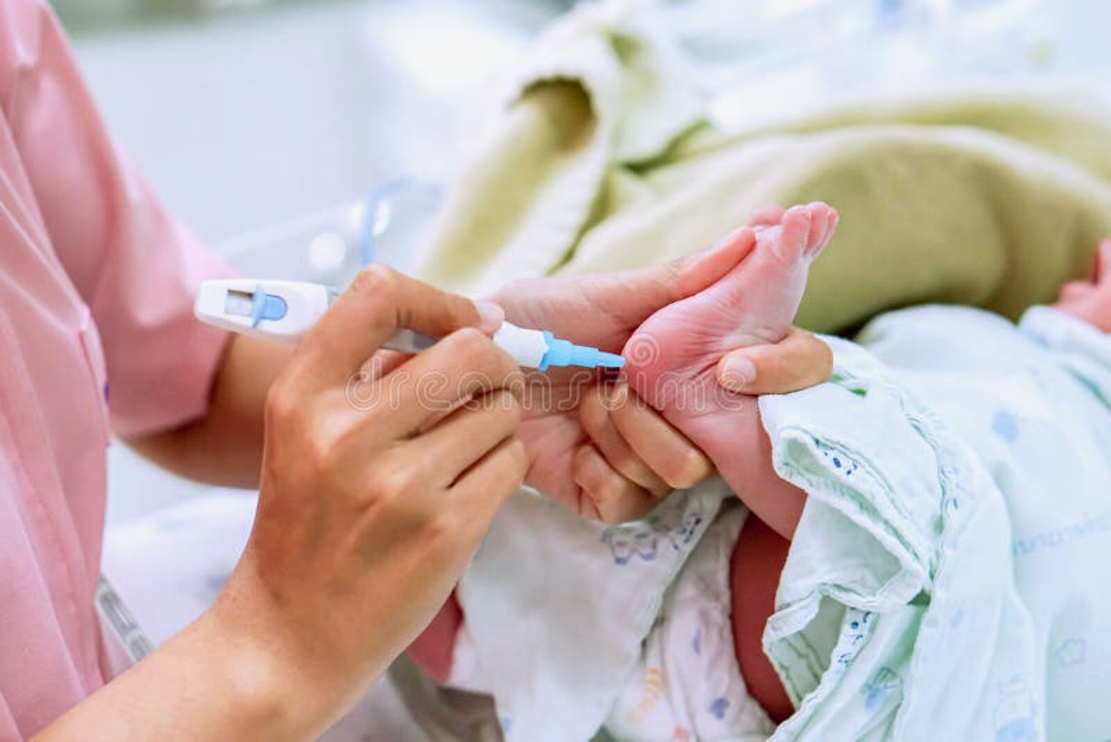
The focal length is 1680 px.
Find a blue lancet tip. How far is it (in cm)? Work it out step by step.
Position in the image: (579, 356)
Edges: (547, 352), (624, 361)
Apparent size = sqrt((624 - 547)**2 + (361 - 352)**2) = 78 px
Real size ~ 2.1 cm
Distance = focal length * real size / apparent size = 1680 * 2.1 / 78 = 45.2 cm
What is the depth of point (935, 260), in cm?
57.2
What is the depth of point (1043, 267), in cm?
60.3
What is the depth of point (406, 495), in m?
0.401
